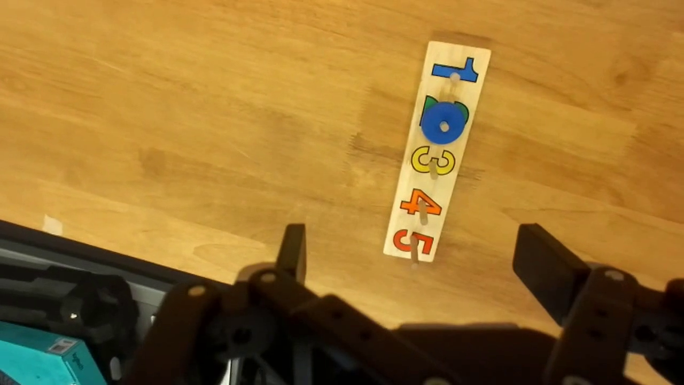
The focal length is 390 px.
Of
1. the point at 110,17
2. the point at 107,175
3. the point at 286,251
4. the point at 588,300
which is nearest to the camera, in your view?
the point at 588,300

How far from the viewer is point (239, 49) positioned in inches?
14.32

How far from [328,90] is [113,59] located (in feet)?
0.701

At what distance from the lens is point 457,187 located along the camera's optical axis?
386 mm

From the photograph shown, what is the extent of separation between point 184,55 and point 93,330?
724 millimetres

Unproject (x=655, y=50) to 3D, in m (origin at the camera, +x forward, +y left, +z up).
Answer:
(0.320, -0.255, 0.117)

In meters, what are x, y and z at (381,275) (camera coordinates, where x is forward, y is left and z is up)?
(0.436, -0.043, -0.091)

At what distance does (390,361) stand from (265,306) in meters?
0.043

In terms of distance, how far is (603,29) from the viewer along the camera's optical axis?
319 mm

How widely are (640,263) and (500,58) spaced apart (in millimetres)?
253

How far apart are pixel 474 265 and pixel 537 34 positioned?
0.228 meters

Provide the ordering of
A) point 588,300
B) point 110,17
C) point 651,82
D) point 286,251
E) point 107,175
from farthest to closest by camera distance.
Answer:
point 107,175, point 110,17, point 651,82, point 286,251, point 588,300

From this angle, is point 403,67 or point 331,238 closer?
point 403,67

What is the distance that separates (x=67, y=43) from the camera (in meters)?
0.383

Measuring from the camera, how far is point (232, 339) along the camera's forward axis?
0.110 m

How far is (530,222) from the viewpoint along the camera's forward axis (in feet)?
1.279

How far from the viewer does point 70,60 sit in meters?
0.389

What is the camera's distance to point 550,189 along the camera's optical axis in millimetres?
375

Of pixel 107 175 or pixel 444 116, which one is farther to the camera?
pixel 107 175

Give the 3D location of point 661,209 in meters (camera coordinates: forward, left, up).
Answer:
(0.369, -0.300, -0.014)

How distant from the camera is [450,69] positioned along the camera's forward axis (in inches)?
13.54

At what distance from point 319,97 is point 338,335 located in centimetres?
31.3

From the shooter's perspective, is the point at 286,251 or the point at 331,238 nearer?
the point at 286,251
